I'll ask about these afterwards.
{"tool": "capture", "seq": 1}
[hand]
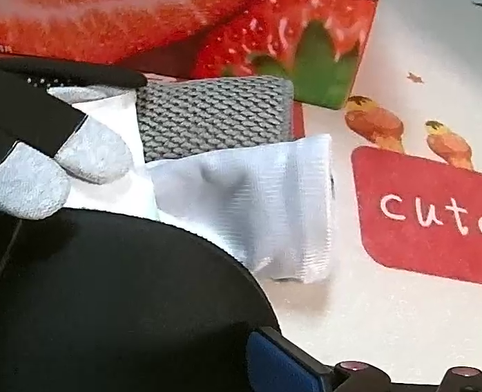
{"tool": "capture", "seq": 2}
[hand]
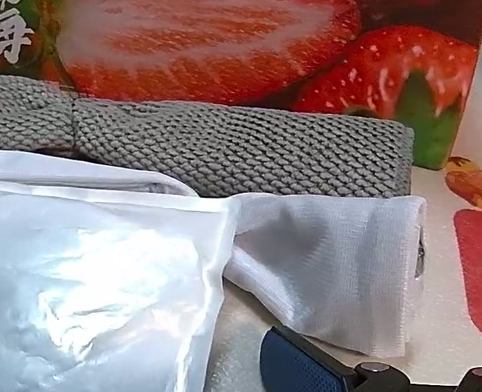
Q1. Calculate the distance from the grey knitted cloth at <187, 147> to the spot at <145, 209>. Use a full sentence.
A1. A string stretched from the grey knitted cloth at <187, 147> to the spot at <145, 209> would measure 5.4 cm.

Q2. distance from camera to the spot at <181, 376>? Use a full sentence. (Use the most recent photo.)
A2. The range from the camera to the spot at <181, 376> is 12.7 cm.

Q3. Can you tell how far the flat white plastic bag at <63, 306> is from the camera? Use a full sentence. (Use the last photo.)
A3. The depth of the flat white plastic bag at <63, 306> is 13.1 cm.

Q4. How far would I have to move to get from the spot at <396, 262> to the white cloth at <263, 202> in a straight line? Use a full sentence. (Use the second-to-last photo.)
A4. The estimated distance from the white cloth at <263, 202> to the spot at <396, 262> is 7.8 cm.

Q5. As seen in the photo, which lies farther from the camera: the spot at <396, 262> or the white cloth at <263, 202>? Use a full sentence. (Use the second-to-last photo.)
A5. Depth comparison of the spot at <396, 262> and the white cloth at <263, 202>: the farther is the spot at <396, 262>.

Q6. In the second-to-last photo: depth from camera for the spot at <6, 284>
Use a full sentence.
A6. The camera's distance to the spot at <6, 284> comes out to 12.9 cm.

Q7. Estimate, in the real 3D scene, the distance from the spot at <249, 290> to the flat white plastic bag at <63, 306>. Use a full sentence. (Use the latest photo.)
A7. The spot at <249, 290> and the flat white plastic bag at <63, 306> sit about 6.9 cm from each other.

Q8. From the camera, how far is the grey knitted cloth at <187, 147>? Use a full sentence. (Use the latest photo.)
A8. The grey knitted cloth at <187, 147> has a depth from the camera of 21.0 cm.

